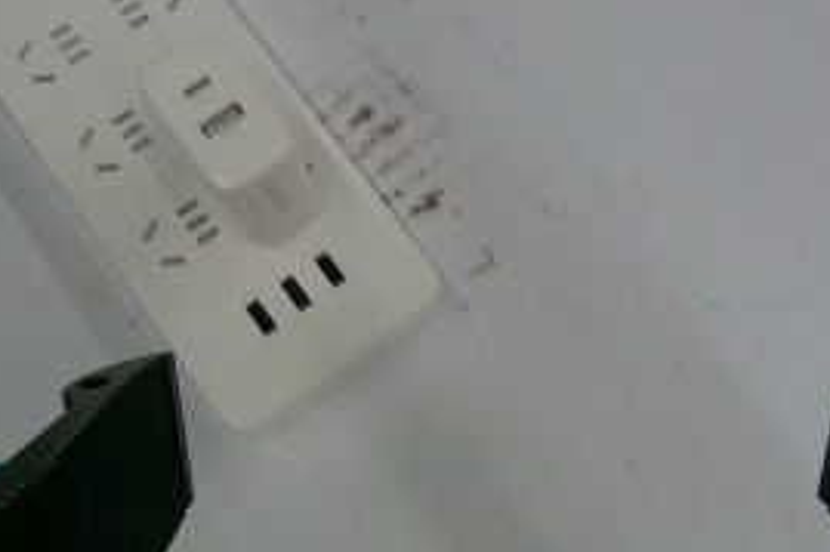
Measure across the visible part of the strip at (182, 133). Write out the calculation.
Actual size: about 8.6 cm
Endpoints: (76, 209), (278, 66)
Size in the image = sqrt((278 - 76)^2 + (209 - 66)^2) = 247 px
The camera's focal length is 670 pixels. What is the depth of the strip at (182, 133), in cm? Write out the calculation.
Depth = focal length * actual size / size in the image = 670 * 8.6 / 247 = 23.3 cm
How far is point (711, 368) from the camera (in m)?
0.25
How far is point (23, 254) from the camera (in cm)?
25.1
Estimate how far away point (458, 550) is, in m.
0.23
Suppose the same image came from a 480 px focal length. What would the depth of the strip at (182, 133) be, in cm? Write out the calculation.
Depth = focal length * actual size / size in the image = 480 * 8.6 / 247 = 16.7 cm
